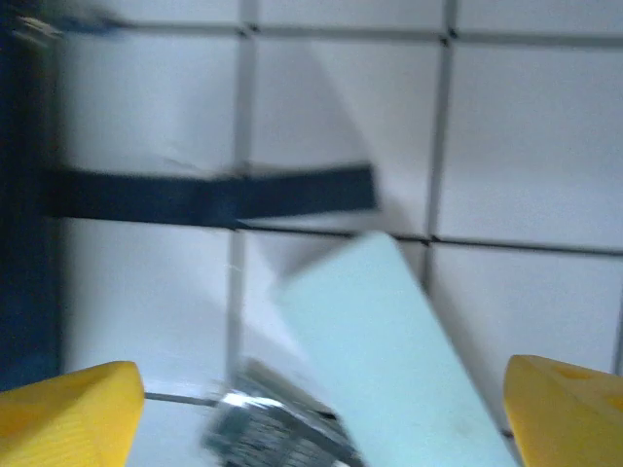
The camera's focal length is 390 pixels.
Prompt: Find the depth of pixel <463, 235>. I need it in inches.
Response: 7.7

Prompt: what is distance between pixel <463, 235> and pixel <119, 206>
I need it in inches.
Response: 7.2

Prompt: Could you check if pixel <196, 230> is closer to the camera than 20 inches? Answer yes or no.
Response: yes

